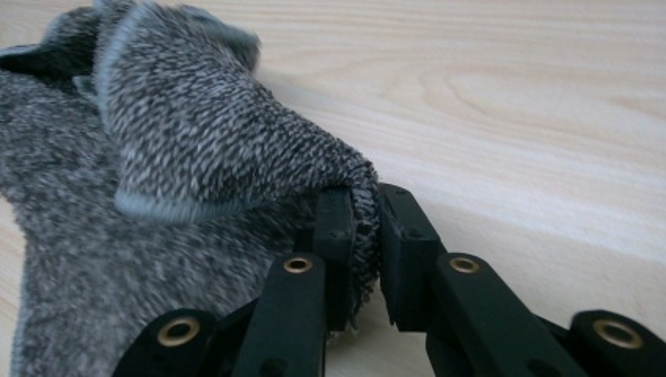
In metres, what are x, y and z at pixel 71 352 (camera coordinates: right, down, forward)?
(-0.097, 0.061, 0.127)

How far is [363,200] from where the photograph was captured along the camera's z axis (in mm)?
95

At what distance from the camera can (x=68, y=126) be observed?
20.2cm

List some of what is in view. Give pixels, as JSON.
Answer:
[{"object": "cloth", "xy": [357, 212]}]

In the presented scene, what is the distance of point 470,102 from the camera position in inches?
6.41

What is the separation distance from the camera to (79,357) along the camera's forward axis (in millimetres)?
124

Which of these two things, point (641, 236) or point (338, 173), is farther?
point (641, 236)

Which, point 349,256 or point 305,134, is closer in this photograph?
point 349,256

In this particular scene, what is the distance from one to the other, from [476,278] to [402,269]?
1.5cm

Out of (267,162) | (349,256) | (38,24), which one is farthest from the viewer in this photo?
(38,24)

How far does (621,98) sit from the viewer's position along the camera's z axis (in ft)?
0.482

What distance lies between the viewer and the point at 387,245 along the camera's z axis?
85 millimetres

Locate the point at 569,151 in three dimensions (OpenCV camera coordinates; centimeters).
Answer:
(9.8, -1.5, 14.1)

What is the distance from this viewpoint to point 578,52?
0.535 feet

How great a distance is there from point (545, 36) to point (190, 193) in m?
0.184

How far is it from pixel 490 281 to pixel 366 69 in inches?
5.89

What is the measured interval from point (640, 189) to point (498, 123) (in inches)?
2.24

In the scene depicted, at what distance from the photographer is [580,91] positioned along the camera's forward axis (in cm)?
15.3
